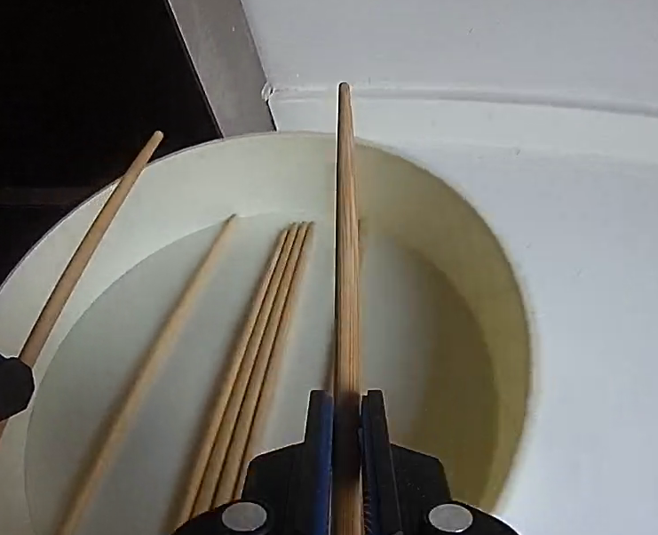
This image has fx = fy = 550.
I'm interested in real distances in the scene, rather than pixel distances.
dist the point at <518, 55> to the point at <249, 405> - 28 centimeters
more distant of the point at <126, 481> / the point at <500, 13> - the point at <500, 13>
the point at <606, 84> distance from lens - 32 centimeters
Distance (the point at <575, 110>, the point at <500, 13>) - 8 centimeters
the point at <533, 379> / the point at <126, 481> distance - 19 centimeters
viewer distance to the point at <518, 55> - 33 centimeters
